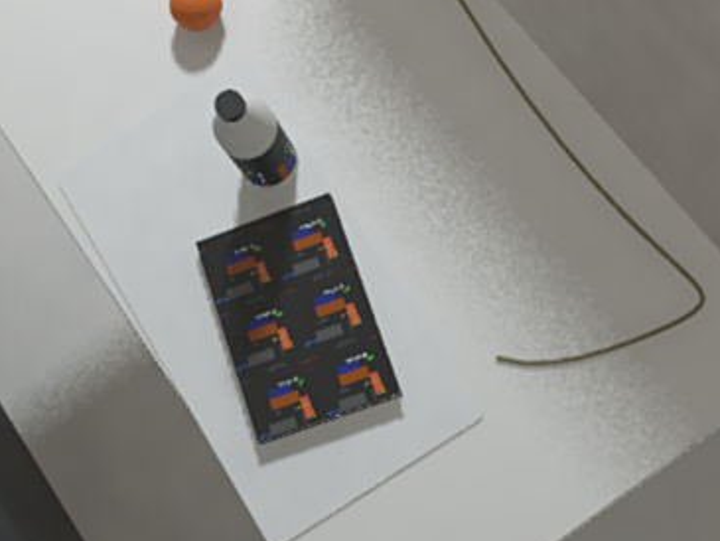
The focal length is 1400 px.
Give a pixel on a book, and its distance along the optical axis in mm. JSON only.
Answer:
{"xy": [296, 318], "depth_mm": 1458}

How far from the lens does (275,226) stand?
1.48 meters

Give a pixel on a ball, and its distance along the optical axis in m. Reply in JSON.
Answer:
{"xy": [196, 4], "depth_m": 1.516}

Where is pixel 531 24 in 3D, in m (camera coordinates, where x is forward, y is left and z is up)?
(2.096, -0.252, 0.363)

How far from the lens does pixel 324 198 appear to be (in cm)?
148.3

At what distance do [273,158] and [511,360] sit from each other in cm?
31.4

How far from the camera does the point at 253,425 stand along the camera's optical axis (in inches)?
56.69

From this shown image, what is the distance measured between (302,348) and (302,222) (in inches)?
5.31

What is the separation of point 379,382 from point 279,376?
0.10m

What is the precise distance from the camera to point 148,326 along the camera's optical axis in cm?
149.9

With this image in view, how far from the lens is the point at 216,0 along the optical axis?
1.53 m

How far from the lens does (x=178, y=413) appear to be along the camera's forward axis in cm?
221.1

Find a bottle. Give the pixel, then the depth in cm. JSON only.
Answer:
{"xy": [253, 139], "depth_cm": 137.1}

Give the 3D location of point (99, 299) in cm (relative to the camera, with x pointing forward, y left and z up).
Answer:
(227.4, 42.7, -4.8)

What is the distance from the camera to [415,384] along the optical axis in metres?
1.44

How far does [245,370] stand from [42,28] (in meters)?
0.49

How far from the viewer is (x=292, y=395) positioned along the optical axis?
144.1cm
